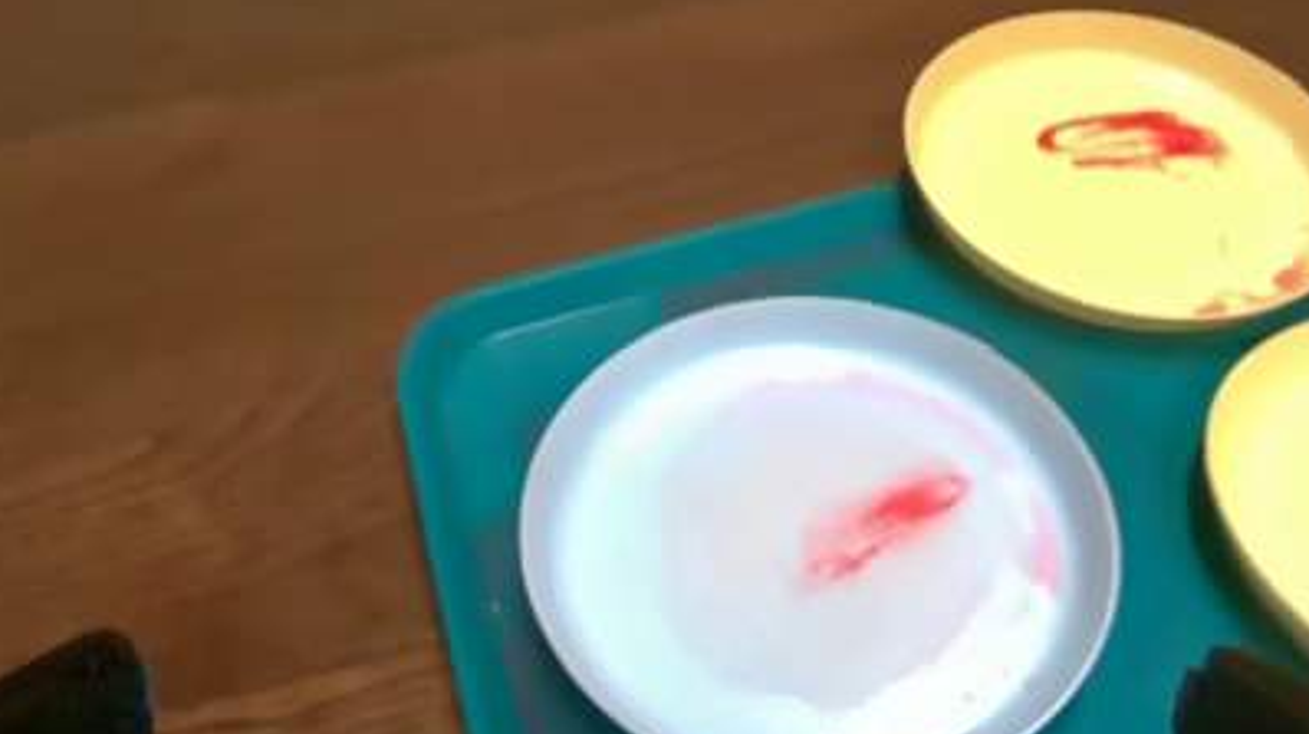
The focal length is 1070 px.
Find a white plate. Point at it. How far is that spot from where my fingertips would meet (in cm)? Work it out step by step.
Where the fingertips would meet: at (650, 693), depth ≈ 9.5 cm
White plate: at (823, 544), depth ≈ 34.6 cm
Ahead = object depth - fingertip depth = 34.6 - 9.5 = 25.1 cm
Right of the fingertips ≈ 5.3 cm
Down from the fingertips ≈ 4.0 cm
Total distance = √(ahead² + right² + down²) = √(25.1² + 5.3² + 4.0²) = 26.0 cm
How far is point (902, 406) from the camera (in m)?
0.38
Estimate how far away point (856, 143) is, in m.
0.52
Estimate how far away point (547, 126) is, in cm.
53.8
